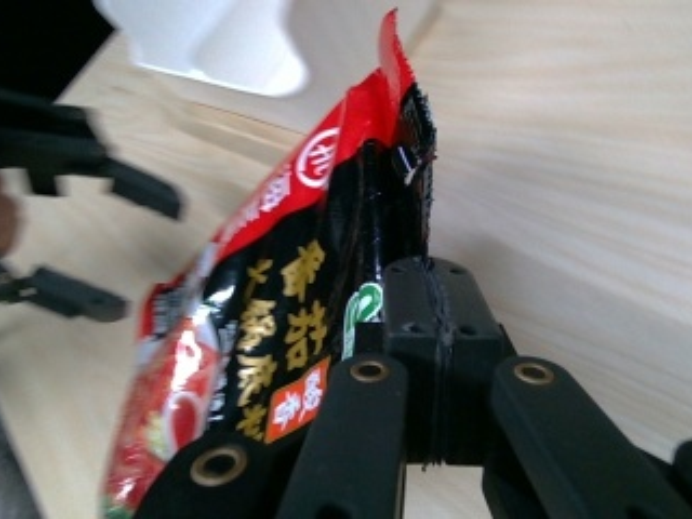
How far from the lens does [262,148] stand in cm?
33.5

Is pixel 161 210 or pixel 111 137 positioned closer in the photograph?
pixel 161 210

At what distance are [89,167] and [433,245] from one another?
0.574 ft

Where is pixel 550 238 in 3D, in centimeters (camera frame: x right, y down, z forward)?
(9.0, -0.9, 20.1)

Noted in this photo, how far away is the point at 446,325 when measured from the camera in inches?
3.17

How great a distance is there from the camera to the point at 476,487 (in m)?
0.175

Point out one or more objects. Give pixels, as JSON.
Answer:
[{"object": "packet", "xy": [275, 314]}]

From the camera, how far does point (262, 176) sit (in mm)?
321

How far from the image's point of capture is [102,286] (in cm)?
35.9

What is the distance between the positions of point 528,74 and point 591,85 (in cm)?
3.5

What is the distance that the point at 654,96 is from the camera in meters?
0.205

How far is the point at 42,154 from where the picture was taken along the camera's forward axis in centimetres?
23.2

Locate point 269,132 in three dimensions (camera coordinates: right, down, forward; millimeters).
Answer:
(-54, -90, 340)

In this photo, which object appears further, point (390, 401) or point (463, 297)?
point (463, 297)

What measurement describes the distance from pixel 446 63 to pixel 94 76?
1.531 ft

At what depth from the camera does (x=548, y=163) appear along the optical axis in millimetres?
218

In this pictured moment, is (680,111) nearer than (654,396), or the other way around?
(654,396)

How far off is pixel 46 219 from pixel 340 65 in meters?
0.347
